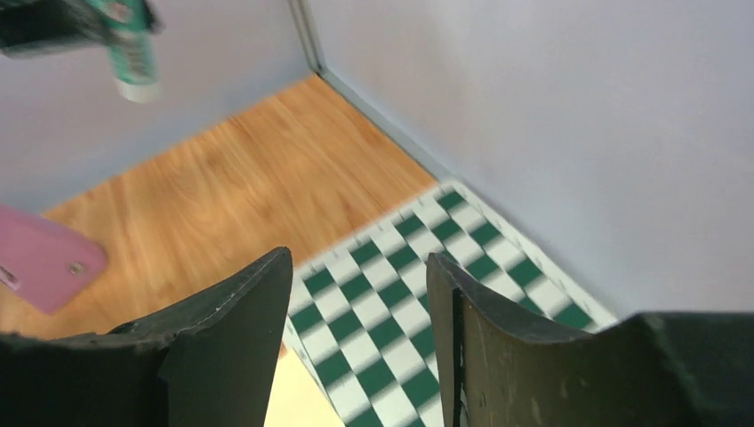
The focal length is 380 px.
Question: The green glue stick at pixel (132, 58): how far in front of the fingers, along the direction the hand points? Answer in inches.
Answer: Approx. 4.1in

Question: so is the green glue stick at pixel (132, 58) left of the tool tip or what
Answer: Yes

